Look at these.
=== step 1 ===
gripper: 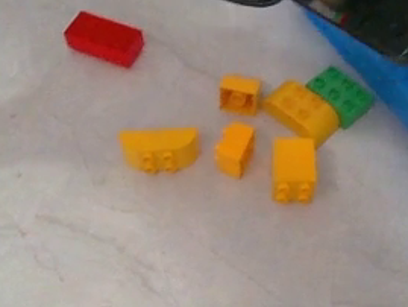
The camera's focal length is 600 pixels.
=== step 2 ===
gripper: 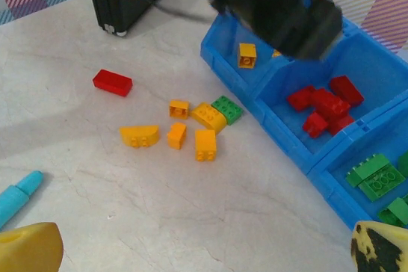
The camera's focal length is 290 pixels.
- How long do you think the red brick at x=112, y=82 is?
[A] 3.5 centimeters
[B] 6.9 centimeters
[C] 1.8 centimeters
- B
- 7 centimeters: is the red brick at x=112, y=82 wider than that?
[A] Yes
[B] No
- B
